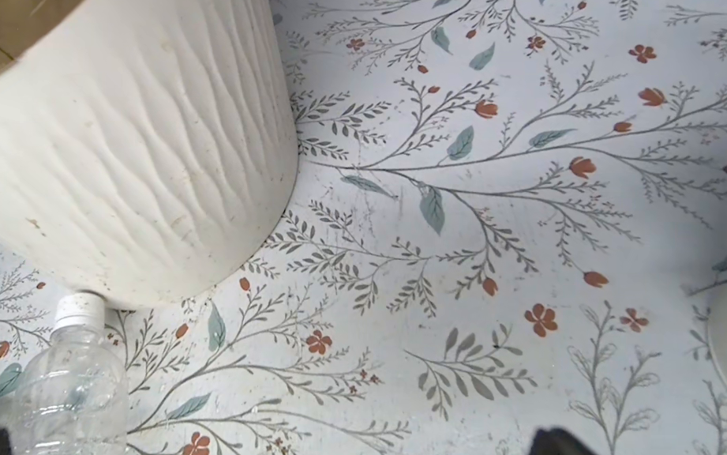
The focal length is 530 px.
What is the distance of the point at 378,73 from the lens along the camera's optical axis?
1.429ft

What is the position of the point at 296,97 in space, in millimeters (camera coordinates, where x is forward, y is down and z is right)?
(435, -103, -58)

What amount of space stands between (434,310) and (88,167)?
8.37 inches

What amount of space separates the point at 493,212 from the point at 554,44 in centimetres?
15.2

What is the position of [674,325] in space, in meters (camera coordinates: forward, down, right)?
(0.324, 0.045, 0.160)

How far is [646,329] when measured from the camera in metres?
0.324

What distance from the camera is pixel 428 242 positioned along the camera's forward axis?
1.179ft

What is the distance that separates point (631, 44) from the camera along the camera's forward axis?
1.376ft

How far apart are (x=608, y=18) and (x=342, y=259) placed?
0.276 m

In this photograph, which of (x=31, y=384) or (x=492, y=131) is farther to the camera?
(x=492, y=131)

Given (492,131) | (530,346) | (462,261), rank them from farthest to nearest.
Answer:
1. (492,131)
2. (462,261)
3. (530,346)

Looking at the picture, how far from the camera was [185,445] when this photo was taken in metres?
0.313

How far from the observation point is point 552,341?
0.325 metres

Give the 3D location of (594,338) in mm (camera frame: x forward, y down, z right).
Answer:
(323, 53, 120)

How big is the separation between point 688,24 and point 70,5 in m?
0.430

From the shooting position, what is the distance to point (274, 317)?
1.133 ft

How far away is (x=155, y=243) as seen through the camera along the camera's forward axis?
28.8cm

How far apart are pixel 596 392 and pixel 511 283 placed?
0.212ft

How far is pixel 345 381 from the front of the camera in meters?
0.324

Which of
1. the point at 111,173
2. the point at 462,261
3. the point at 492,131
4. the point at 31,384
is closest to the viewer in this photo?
the point at 111,173

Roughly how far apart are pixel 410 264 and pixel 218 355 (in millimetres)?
133

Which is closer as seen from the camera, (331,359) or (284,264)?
(331,359)

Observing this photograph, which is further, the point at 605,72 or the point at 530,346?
the point at 605,72
